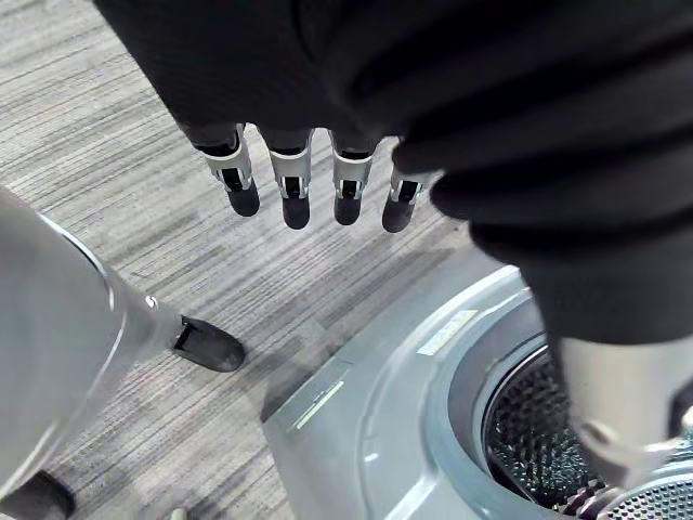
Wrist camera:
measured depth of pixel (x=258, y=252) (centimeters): 55.5
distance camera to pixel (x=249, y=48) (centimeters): 6.2
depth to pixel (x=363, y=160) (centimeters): 15.4
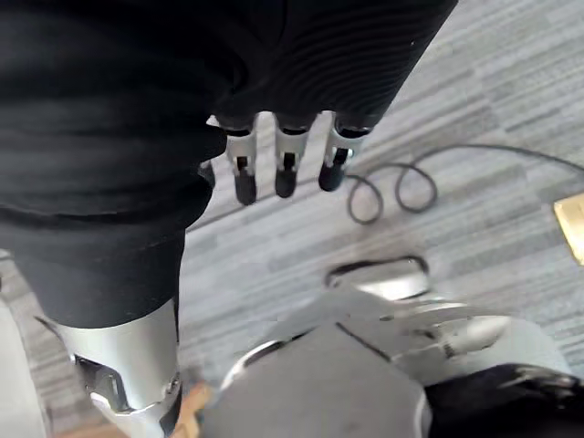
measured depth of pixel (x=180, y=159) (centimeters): 5.0
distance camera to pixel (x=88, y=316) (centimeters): 6.4
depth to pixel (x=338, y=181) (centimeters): 15.3
